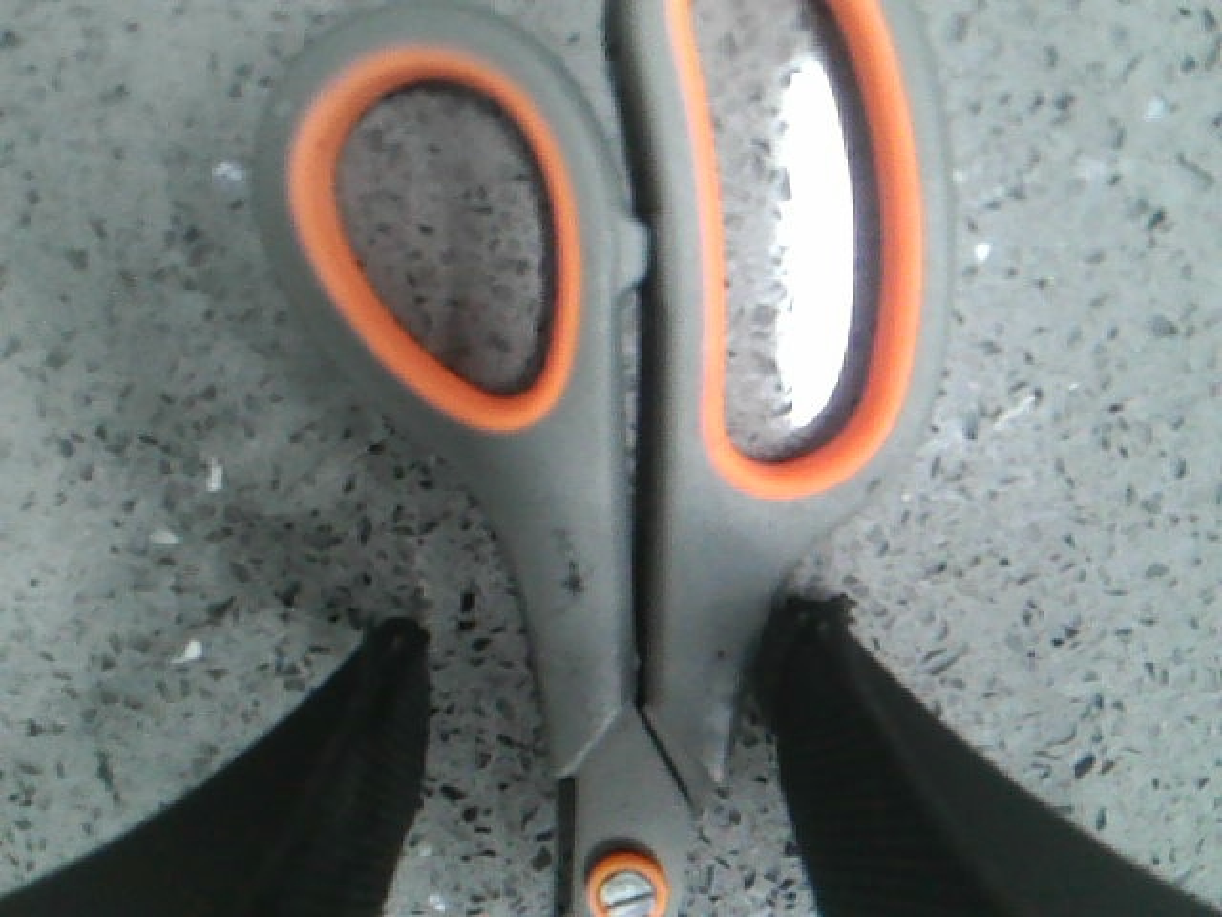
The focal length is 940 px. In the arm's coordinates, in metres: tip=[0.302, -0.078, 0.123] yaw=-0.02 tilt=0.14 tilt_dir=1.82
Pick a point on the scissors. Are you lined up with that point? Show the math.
Scissors: at (589, 459)
Spot straight below the gripper: (609, 685)
Offset right in the image ≈ -0.004 m
Offset up in the image ≈ 0.028 m
Image right, in the arm's axes = (cos(yaw), sin(yaw)) = (cos(-0.02), sin(-0.02)) = (1.000, -0.020)
Image up, in the arm's axes = (-sin(yaw), cos(yaw)) = (0.020, 1.000)
Move = offset right × image right + offset up × image up = -0.004 × (1.000, -0.020) + 0.028 × (0.020, 1.000) = (-0.003, 0.028) m
Target = tip + move = (0.302, -0.078) + (-0.003, 0.028) = (0.299, -0.050) m
Distance to move = √((-0.003)² + 0.028²) = 0.028 m
Lined up (within 0.02 m)? 0.028 ≥ 0.02, so no
